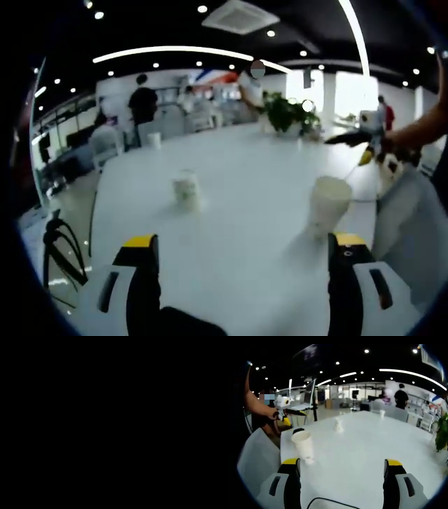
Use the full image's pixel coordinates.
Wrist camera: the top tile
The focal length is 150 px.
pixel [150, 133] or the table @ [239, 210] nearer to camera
table @ [239, 210]
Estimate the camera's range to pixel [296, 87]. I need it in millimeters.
4810
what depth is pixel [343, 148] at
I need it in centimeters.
75.8
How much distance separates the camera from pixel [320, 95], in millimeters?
4276
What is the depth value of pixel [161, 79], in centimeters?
342.3
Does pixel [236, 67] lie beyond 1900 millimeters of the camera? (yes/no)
yes
